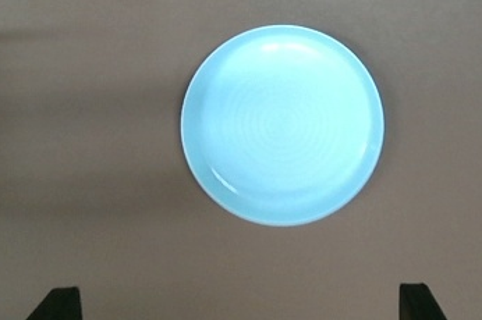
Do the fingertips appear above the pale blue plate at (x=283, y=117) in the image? no
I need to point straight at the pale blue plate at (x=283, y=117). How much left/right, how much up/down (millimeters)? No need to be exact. right 20; up 5
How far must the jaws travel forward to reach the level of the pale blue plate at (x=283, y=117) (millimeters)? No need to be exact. 334
